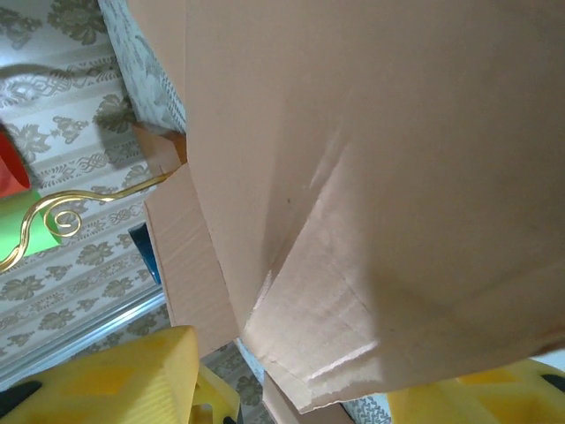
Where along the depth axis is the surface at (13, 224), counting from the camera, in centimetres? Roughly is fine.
42 cm.

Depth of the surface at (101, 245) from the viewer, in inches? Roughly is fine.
27 in.

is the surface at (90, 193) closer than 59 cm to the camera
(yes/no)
Yes.

